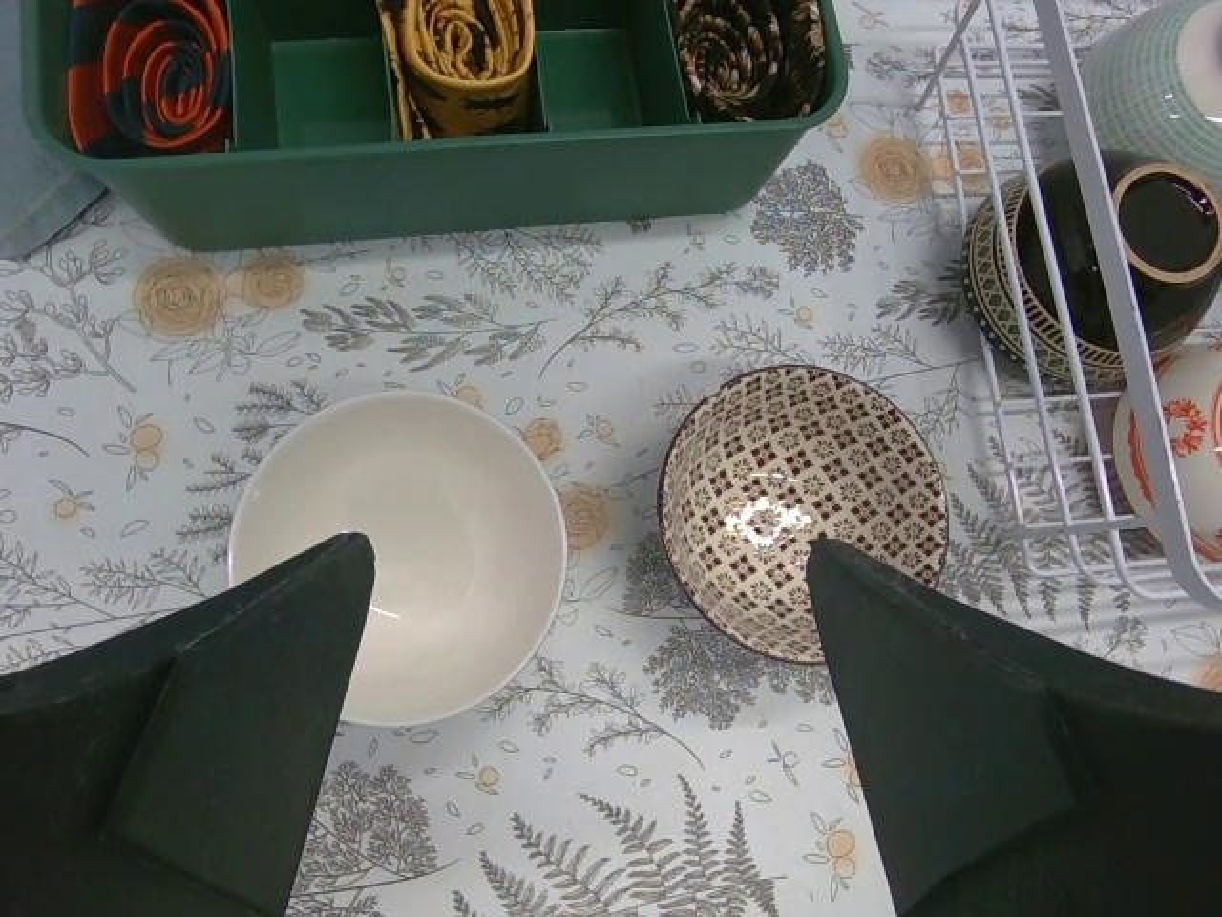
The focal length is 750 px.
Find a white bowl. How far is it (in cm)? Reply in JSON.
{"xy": [455, 505], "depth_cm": 32.5}
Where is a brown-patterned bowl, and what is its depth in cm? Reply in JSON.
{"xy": [795, 457], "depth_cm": 33.7}
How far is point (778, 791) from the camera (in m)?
0.325
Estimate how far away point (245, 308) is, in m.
0.336
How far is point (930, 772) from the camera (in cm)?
9.7
